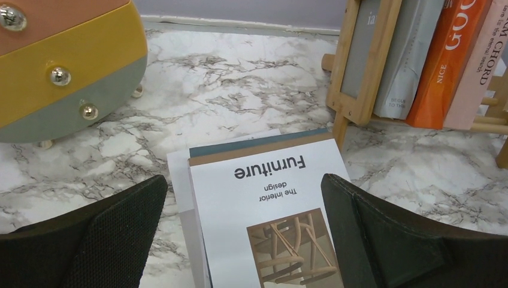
Prompt: If the arm adds an item to the left end of the row formed by the orange book seen at x=441, y=88 and the white book seen at x=256, y=183, which one does it go next to, the white book seen at x=256, y=183 or the orange book seen at x=441, y=88?
Response: The white book

Prompt: If you packed items into a bag while scanning the picture left to right, would the orange book seen at x=441, y=88 go in after the white book seen at x=256, y=183?
Response: Yes

Prompt: If the screen darkens row by row starting at the bottom, which of the orange book seen at x=441, y=88 or the white book seen at x=256, y=183 goes dark first?
Response: The white book

